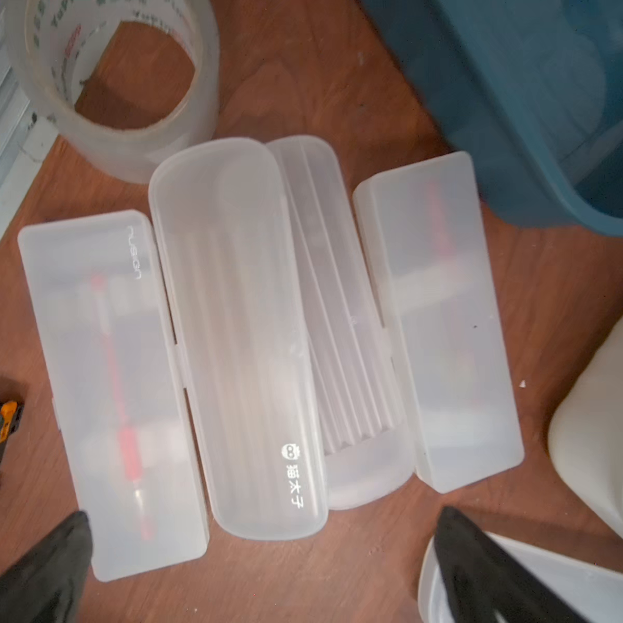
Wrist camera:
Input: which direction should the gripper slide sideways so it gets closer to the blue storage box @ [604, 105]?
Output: right
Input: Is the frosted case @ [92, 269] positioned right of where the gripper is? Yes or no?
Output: no
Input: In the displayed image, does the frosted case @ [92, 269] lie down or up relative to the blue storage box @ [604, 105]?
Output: down
